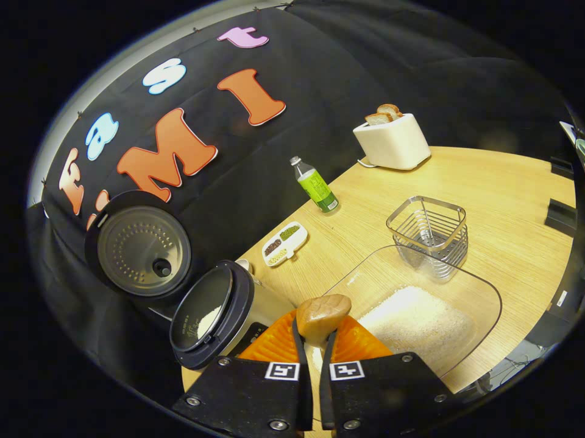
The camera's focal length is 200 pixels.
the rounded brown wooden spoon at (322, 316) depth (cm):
9.7
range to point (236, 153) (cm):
68.9
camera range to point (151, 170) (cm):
60.1
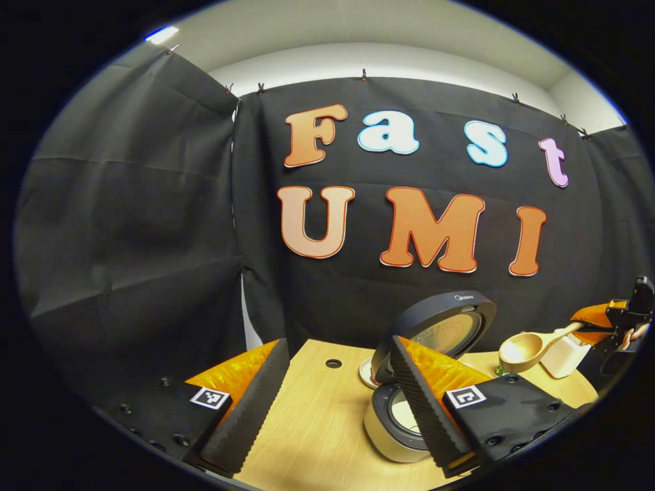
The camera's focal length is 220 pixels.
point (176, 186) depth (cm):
63.1
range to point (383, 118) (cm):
74.4
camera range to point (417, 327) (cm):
27.5
